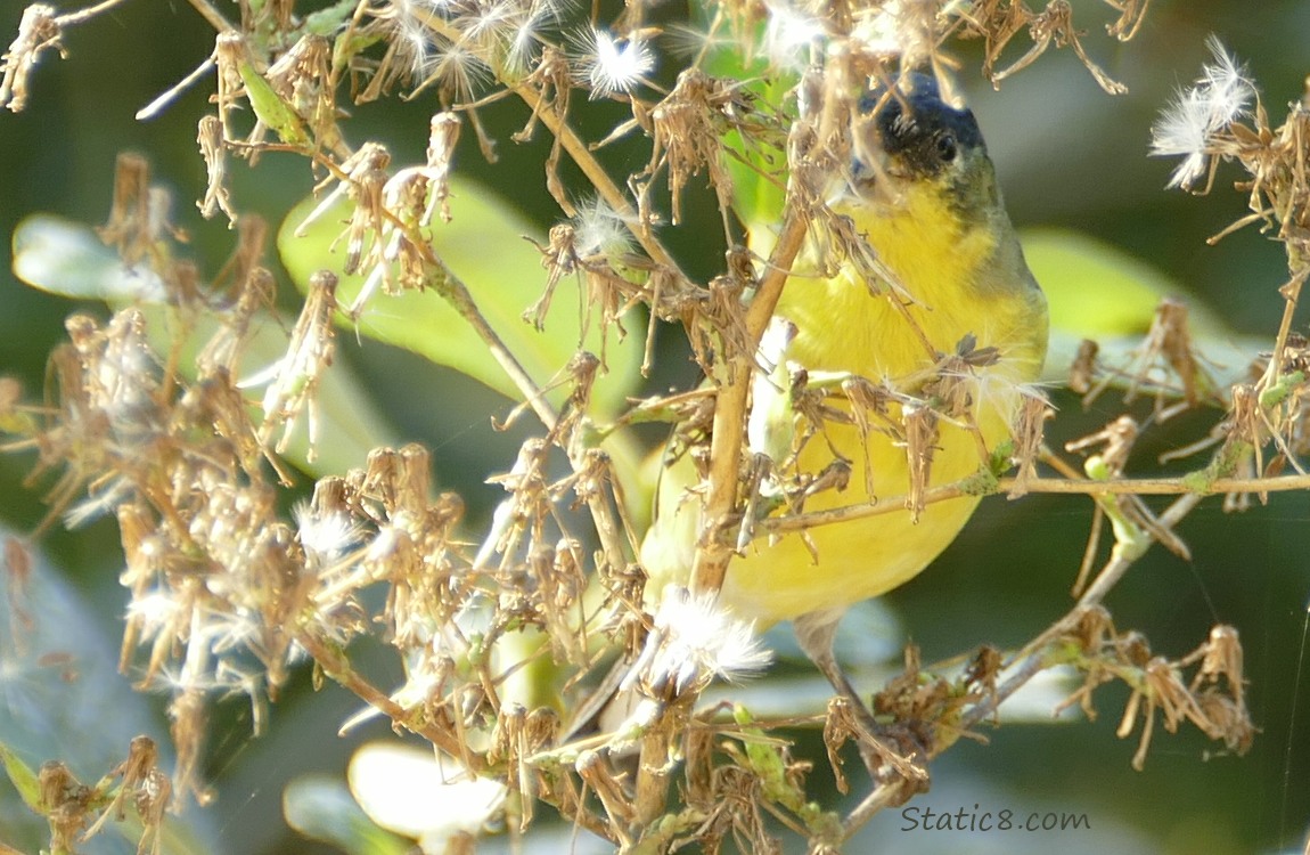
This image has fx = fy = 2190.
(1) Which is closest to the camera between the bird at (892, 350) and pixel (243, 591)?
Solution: pixel (243, 591)
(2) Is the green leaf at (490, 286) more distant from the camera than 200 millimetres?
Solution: yes
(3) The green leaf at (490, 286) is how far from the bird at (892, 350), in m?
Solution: 0.055 metres
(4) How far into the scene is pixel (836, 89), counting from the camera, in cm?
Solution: 18.5 centimetres
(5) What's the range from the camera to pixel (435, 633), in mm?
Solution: 203 millimetres
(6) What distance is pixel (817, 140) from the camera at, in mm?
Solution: 188 millimetres
